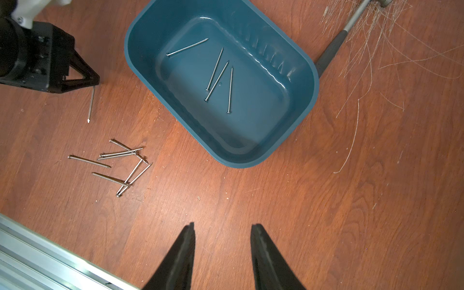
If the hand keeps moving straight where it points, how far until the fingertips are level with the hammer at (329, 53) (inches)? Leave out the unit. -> 8.6
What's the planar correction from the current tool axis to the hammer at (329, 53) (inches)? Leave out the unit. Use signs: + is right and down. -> (6.1, -3.6)
